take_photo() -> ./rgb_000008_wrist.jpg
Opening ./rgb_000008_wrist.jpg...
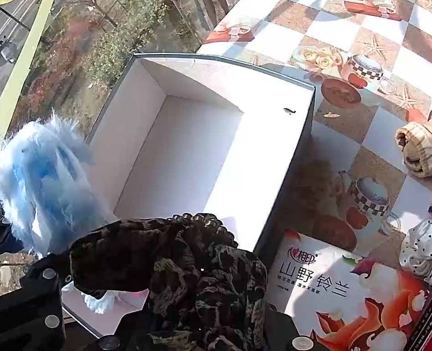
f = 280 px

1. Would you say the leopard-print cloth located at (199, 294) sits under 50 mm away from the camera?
No.
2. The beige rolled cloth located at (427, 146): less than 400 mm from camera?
Yes.
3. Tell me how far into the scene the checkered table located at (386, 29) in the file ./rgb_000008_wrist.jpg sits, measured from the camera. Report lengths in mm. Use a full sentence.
The image puts the checkered table located at (386, 29) in the file ./rgb_000008_wrist.jpg at a depth of 324 mm.
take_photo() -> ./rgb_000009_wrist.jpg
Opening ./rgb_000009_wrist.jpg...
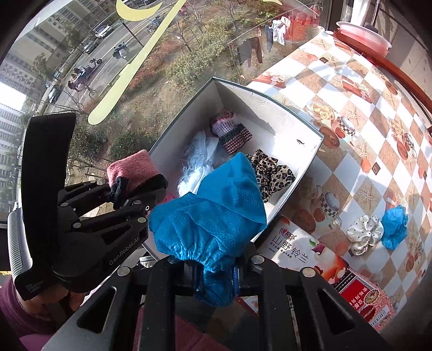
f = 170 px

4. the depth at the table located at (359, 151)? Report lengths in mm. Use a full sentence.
The camera sees the table located at (359, 151) at a depth of 249 mm.
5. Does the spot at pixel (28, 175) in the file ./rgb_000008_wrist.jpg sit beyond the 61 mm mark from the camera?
Yes.
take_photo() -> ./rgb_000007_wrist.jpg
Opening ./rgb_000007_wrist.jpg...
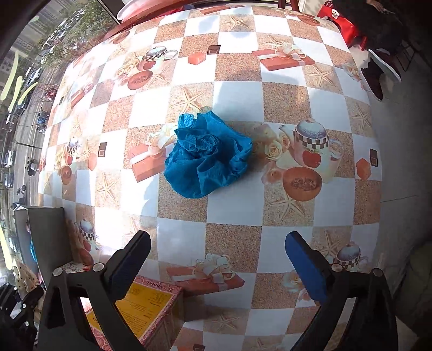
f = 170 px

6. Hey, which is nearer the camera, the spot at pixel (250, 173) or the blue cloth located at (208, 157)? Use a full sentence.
Looking at the spot at pixel (250, 173) and the blue cloth located at (208, 157), what sits nearer the lens is the blue cloth located at (208, 157).
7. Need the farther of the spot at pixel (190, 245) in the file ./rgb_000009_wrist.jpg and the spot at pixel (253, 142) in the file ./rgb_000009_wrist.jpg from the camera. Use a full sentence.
Of the pair the spot at pixel (190, 245) in the file ./rgb_000009_wrist.jpg and the spot at pixel (253, 142) in the file ./rgb_000009_wrist.jpg, the one farther out is the spot at pixel (253, 142) in the file ./rgb_000009_wrist.jpg.
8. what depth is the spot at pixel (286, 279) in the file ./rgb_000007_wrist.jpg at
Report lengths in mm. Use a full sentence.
The distance between the lens and the spot at pixel (286, 279) in the file ./rgb_000007_wrist.jpg is 178 mm.
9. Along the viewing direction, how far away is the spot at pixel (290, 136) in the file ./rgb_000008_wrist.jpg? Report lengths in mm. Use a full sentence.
The depth of the spot at pixel (290, 136) in the file ./rgb_000008_wrist.jpg is 316 mm.
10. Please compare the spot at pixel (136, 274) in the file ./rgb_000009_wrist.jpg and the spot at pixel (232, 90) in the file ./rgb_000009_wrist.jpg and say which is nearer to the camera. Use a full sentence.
The spot at pixel (136, 274) in the file ./rgb_000009_wrist.jpg and the spot at pixel (232, 90) in the file ./rgb_000009_wrist.jpg differ in depth, and the closer of them is the spot at pixel (136, 274) in the file ./rgb_000009_wrist.jpg.
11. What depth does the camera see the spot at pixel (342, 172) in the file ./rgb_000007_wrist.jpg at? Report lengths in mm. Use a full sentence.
From where the picture was taken, the spot at pixel (342, 172) in the file ./rgb_000007_wrist.jpg is about 173 mm away.
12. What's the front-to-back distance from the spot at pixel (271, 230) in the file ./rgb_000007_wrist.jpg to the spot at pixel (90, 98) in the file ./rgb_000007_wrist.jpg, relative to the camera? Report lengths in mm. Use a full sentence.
Compared with the spot at pixel (271, 230) in the file ./rgb_000007_wrist.jpg, the spot at pixel (90, 98) in the file ./rgb_000007_wrist.jpg is farther from the lens by 55 mm.
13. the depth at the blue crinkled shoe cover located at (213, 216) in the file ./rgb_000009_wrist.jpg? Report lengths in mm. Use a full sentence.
From the lens, the blue crinkled shoe cover located at (213, 216) in the file ./rgb_000009_wrist.jpg is about 82 mm away.
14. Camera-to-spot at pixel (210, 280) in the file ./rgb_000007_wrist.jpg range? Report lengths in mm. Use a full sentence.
The spot at pixel (210, 280) in the file ./rgb_000007_wrist.jpg is at a depth of 192 mm.
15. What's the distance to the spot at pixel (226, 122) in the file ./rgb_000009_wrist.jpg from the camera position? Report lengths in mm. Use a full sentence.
In camera coordinates, the spot at pixel (226, 122) in the file ./rgb_000009_wrist.jpg has a depth of 263 mm.
